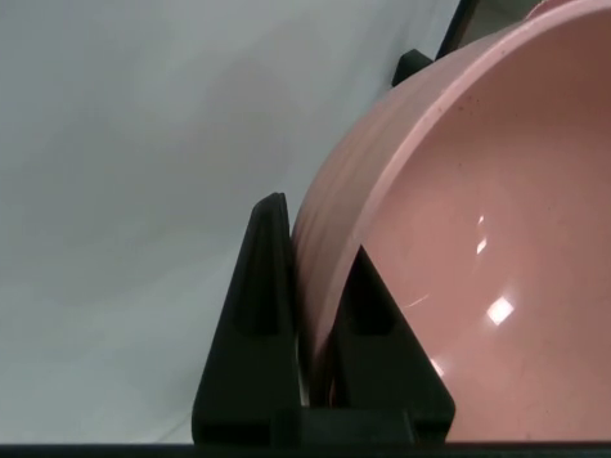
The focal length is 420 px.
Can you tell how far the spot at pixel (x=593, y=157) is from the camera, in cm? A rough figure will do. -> 14 cm.
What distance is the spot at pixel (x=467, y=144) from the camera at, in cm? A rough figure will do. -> 14 cm.
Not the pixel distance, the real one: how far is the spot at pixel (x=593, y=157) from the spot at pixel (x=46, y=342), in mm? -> 230 mm.
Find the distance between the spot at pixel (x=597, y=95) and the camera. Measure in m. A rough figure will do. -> 0.12 m.
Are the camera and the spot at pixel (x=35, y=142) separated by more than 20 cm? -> No.
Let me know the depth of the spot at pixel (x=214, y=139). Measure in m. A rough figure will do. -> 0.17 m.
